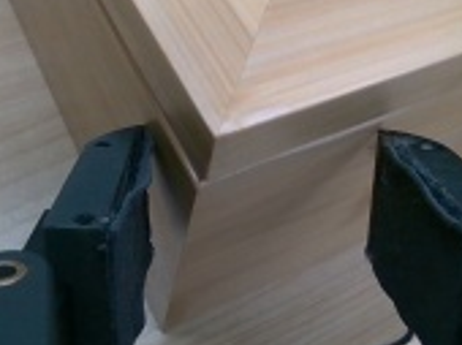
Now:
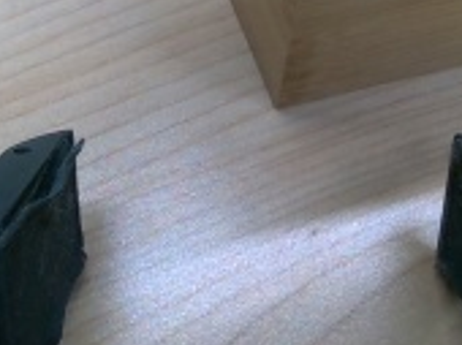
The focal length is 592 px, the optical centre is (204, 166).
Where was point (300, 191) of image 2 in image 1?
out of view
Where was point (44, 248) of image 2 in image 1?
on the gripper
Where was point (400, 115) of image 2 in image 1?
[232, 340]
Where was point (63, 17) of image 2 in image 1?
out of view
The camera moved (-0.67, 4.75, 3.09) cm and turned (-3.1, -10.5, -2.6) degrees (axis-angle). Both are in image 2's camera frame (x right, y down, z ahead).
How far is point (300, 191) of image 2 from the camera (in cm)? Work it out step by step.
Same point in image 1: out of view, so can't triangulate
Estimated depth ≈ 11.1 cm
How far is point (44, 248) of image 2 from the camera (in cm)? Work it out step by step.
Same point in image 1: it moves with the camera, so can't triangulate
Estimated depth ≈ 7.6 cm
